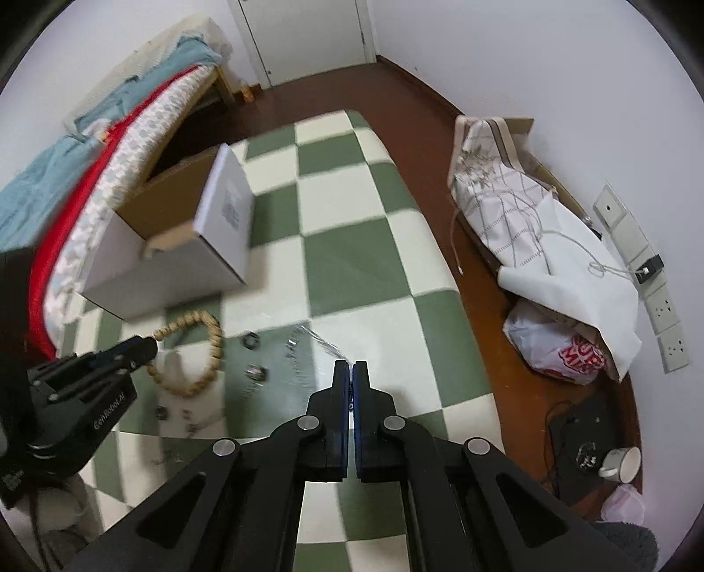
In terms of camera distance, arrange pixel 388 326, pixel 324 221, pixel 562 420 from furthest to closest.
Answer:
pixel 562 420, pixel 324 221, pixel 388 326

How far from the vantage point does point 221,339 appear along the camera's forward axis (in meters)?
0.20

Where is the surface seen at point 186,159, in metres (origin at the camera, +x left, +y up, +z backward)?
(1.005, 0.850, -1.274)

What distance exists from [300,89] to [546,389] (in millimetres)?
2121

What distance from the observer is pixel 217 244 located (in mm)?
178

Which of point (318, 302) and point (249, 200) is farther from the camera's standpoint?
point (249, 200)

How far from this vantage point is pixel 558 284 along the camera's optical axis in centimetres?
37.3

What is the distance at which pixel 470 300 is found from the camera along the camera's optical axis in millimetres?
647

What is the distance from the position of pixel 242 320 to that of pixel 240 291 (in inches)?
1.11

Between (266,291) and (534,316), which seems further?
(534,316)

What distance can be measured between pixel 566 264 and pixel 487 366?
0.975ft

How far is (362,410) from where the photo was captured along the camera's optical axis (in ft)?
0.29

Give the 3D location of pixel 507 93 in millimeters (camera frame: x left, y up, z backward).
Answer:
(-510, 666, -580)

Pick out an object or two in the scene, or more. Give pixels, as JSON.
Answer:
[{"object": "thin silver chain", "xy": [324, 343]}, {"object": "bracelet", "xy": [215, 353]}, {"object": "cup", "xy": [623, 462]}]

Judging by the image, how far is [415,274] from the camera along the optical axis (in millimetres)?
198

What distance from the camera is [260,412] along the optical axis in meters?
0.17

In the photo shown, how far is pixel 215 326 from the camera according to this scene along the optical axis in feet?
0.66

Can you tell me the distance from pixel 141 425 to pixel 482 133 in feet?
2.55
